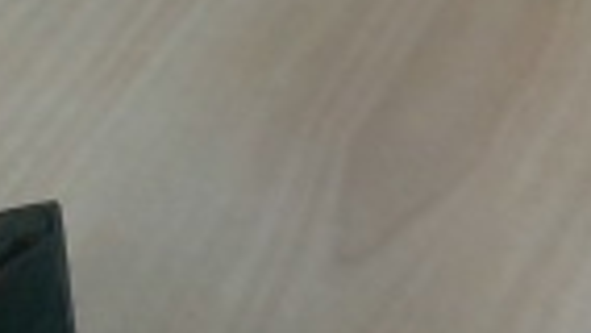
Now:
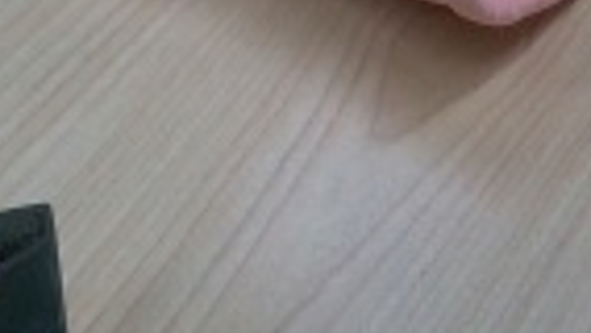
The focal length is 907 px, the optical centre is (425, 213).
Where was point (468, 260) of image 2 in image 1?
out of view
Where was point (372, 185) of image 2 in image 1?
[340, 309]
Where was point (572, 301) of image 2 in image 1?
out of view
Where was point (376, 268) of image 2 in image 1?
out of view
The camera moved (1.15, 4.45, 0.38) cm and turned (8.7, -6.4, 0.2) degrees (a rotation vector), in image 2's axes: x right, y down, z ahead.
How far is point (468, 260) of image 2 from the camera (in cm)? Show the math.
In image 1: out of view, so can't triangulate
Depth by eye ≈ 13.9 cm
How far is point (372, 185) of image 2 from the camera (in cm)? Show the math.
In image 1: (340, 309)
Lens distortion: small
Without the rotation = (340, 309) rotated by (-8.7, 6.4, -0.2) degrees = (441, 451)
Parallax in y = 451 − 185 = 266 px
Pixels from centre = 451 − 213 = 238 px
Depth = (focal length × move down − pixels from centre × move ahead) / parallax = (907 × 4.45 − 238 × 0.38) / 266 = (4036.15 − 90.44) / 266 = 3945.71 / 266 = 14.8 cm
